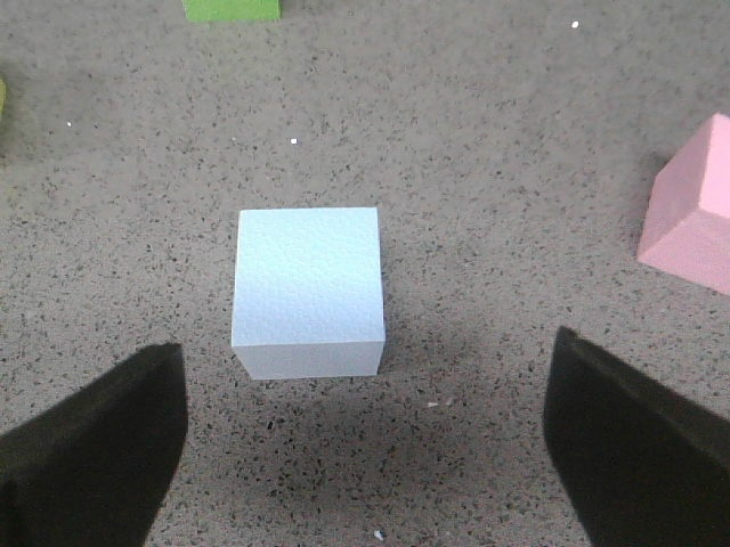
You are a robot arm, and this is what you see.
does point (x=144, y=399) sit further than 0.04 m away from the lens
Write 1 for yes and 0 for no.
1
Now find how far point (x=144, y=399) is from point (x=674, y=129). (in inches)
They're about 13.9 in apart.
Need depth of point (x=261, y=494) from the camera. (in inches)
Its depth is about 9.8 in.
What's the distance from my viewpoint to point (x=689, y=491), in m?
Its depth is about 0.069 m.
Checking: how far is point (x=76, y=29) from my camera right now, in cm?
It's roughly 36.7 cm from the lens.
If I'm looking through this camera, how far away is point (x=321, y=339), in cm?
The depth is 21.8 cm.
